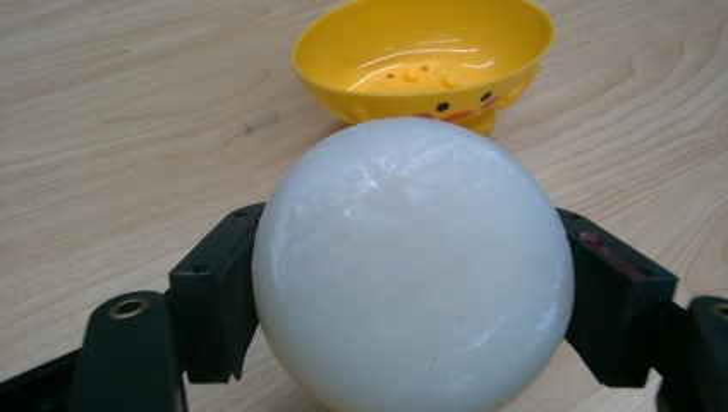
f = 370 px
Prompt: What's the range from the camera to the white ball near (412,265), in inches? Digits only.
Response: 2.7

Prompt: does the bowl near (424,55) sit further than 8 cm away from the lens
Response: Yes.

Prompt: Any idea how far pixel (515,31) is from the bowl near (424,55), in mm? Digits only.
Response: 47

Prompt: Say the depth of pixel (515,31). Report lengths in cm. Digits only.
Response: 19.1

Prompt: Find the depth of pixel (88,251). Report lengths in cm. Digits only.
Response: 17.0

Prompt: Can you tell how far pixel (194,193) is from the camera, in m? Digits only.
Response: 0.188

